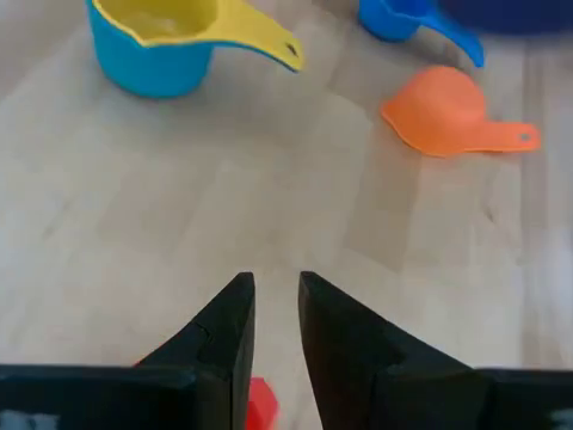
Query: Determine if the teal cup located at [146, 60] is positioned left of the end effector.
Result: Yes
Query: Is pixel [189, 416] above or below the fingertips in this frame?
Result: Below
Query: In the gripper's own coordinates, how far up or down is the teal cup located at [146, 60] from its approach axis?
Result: Up: 6.6cm
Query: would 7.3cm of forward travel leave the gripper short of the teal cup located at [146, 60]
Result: Yes
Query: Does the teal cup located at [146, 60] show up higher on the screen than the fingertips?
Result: Yes
